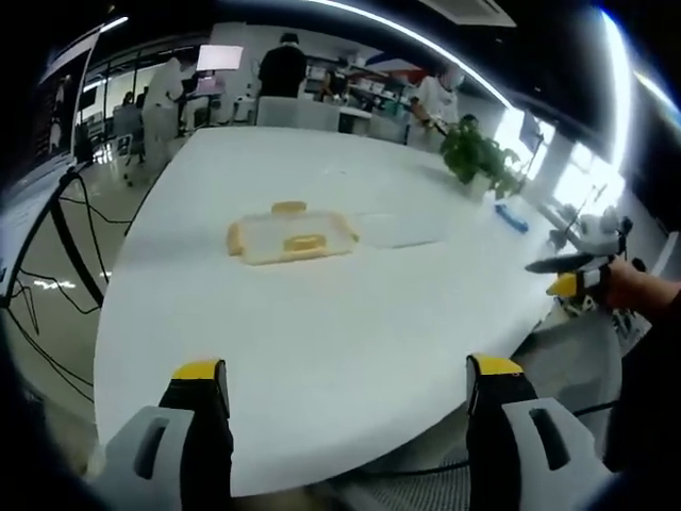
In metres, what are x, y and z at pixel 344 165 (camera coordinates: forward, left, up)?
(0.666, 0.009, 0.279)

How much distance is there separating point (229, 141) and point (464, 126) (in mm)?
952

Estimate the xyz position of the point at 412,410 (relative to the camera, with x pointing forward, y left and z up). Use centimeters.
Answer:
(18.7, -6.8, -16.2)

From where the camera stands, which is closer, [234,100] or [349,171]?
[349,171]

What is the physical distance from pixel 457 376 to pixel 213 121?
480.9 centimetres

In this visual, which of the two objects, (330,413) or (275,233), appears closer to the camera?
(330,413)

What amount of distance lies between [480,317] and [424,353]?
141mm

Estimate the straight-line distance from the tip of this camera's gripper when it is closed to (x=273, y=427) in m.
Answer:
0.122

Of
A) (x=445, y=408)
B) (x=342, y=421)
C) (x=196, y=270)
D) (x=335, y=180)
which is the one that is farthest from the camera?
(x=335, y=180)

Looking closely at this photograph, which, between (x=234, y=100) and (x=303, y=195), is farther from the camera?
(x=234, y=100)

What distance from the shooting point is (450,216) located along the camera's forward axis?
582mm

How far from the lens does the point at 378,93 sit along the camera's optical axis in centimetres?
389.9

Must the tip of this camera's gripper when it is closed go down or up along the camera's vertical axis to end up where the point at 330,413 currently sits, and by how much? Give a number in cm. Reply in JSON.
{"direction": "down", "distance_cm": 9.7}

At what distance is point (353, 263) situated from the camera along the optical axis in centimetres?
33.8

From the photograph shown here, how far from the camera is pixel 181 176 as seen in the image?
16.38 inches

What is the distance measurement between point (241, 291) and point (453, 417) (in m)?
0.292

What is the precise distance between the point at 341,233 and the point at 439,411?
0.302 meters

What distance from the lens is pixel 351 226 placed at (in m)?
0.413

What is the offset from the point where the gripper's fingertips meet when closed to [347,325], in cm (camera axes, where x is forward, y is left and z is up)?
(13.0, -0.3, -3.1)

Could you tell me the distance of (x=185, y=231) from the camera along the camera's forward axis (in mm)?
294

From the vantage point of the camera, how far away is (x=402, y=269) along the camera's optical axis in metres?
0.355

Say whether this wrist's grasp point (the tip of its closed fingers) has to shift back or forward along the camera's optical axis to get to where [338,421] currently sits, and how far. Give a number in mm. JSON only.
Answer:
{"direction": "forward", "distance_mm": 44}

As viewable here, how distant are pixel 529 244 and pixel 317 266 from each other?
2.690 ft

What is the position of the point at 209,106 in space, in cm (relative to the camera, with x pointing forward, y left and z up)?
(212.4, 186.7, 200.0)

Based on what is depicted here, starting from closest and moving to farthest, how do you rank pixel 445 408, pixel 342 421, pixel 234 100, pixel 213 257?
pixel 342 421 → pixel 445 408 → pixel 213 257 → pixel 234 100

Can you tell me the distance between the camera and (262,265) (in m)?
0.289

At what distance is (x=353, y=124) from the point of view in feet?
10.871
